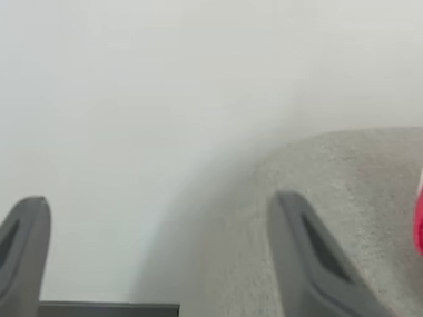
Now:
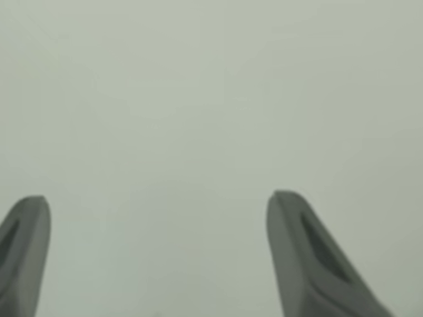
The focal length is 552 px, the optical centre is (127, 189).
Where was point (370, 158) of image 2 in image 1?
out of view
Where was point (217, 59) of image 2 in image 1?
out of view
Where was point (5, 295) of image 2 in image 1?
on the gripper
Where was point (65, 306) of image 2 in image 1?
out of view
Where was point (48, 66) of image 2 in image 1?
out of view
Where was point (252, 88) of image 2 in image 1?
out of view
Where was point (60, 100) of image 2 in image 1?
out of view
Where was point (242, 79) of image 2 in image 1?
out of view
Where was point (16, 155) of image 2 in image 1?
out of view
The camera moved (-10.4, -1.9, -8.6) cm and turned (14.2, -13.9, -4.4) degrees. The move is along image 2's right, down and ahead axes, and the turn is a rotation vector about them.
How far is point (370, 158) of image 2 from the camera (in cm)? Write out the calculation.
In image 1: out of view, so can't triangulate
Depth ~ 45.0 cm
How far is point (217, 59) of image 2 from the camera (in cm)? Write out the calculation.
In image 1: out of view, so can't triangulate
Depth ~ 44.7 cm
